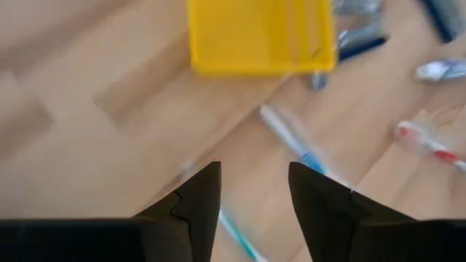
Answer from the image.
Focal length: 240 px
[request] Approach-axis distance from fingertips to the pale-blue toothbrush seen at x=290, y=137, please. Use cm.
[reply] 11 centimetres ahead.
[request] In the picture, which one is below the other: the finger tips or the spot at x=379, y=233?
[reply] The spot at x=379, y=233 appears below the finger tips in the picture.
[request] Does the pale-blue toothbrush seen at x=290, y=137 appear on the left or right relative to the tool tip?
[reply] The answer is right.
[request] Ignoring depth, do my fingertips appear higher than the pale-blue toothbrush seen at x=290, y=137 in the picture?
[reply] No.
